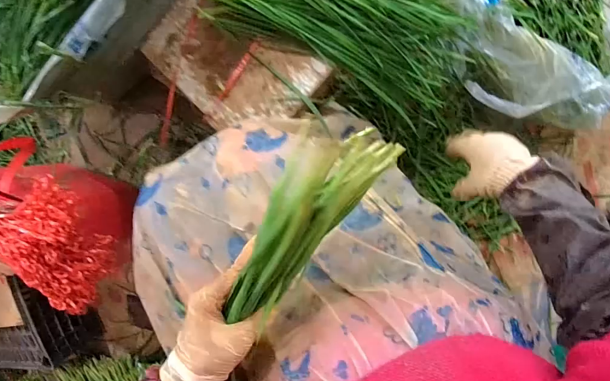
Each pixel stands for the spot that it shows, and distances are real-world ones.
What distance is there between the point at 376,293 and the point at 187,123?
2.399 feet

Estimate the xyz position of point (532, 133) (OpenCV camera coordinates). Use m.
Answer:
(0.599, -0.134, 0.833)

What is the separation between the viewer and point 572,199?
30.9 centimetres

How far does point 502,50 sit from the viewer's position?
60.7 cm

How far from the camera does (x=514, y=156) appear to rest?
0.373 m

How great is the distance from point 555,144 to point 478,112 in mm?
272

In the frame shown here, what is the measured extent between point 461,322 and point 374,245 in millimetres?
131

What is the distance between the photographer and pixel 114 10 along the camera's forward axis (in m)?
0.406

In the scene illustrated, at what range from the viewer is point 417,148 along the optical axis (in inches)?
31.87

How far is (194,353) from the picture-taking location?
28.9 centimetres

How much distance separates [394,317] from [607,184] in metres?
0.976

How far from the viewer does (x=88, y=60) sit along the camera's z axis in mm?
502

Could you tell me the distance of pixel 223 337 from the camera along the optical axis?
0.978 feet

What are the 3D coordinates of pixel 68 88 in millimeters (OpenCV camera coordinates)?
(-395, -157, 506)

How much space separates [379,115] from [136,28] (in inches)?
21.52

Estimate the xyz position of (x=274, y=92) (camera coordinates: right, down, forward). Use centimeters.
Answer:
(-5.2, -16.3, 59.9)

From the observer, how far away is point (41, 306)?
2.538ft

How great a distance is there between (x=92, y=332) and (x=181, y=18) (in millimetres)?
955
